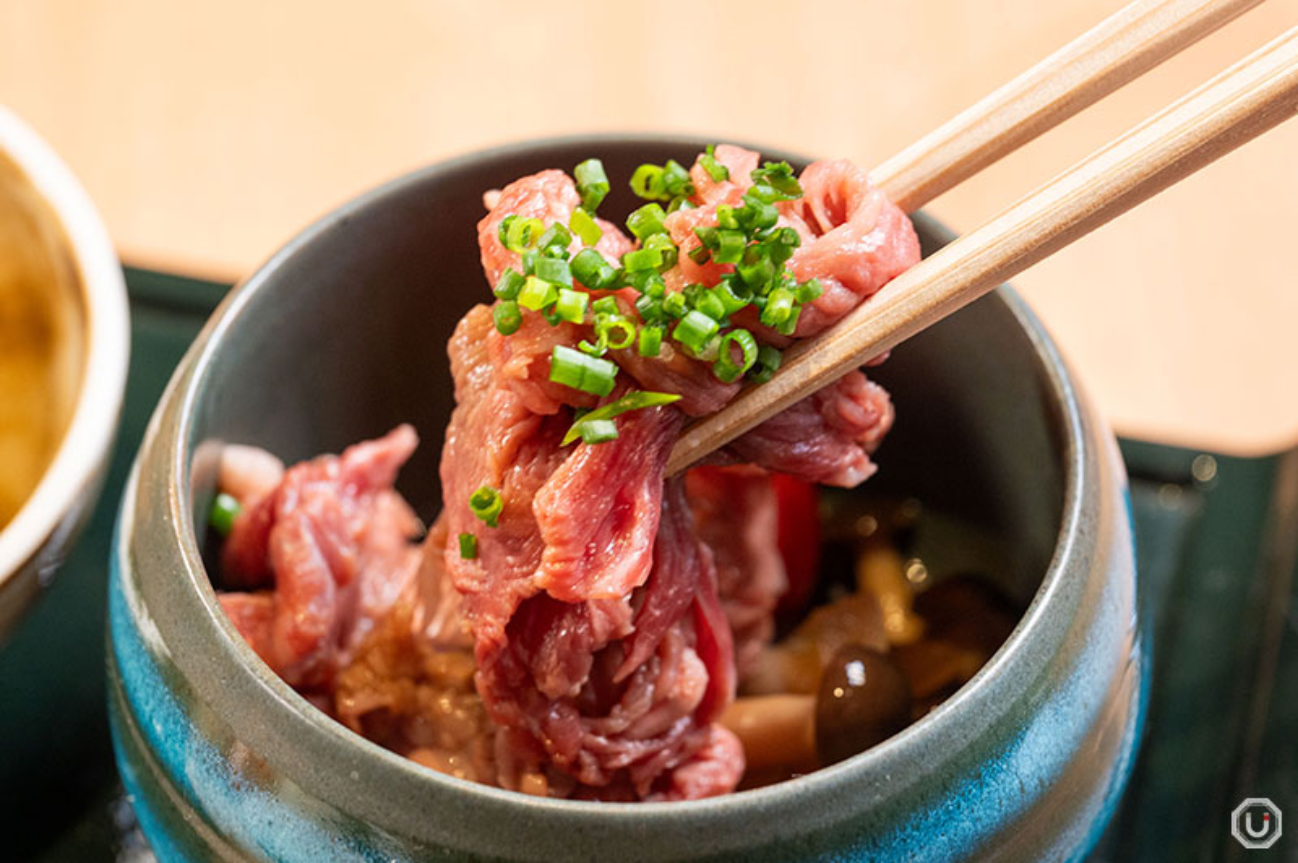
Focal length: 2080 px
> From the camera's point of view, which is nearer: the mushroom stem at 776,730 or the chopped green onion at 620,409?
the chopped green onion
